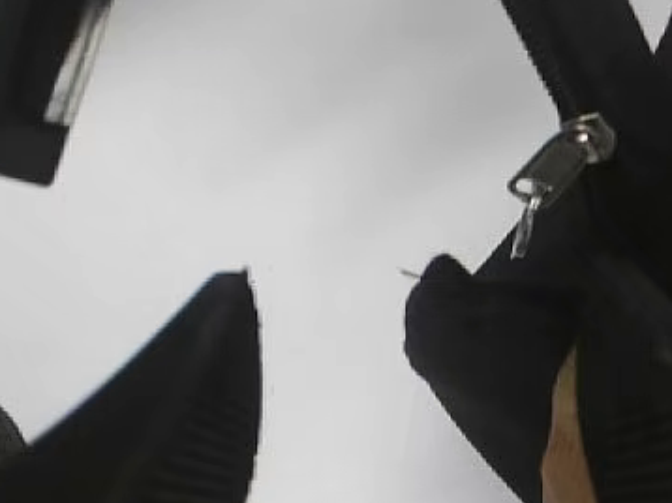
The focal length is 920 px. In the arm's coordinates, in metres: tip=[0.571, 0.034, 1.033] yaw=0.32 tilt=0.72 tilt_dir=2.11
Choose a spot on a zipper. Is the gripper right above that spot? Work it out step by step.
Zipper: pixel (586, 139)
Going straight down, the gripper lands at: (493, 372)
Error right in the picture ≈ 0.024 m
Error up in the picture ≈ 0.038 m
Picture right, in the arm's axes = (cos(yaw), sin(yaw)) = (cos(0.32), sin(0.32)) = (0.949, 0.315)
Picture up, in the arm's axes = (-sin(yaw), cos(yaw)) = (-0.315, 0.949)
Move = error right × picture right + error up × picture up = 0.024 × (0.949, 0.315) + 0.038 × (-0.315, 0.949) = (0.011, 0.044) m
Target = tip + move = (0.571, 0.034) + (0.011, 0.044) = (0.582, 0.078) m
Length of the move = √(0.011² + 0.044²) = 0.045 m
Lined up (within 0.02 m)? 0.045 ≥ 0.02, so no
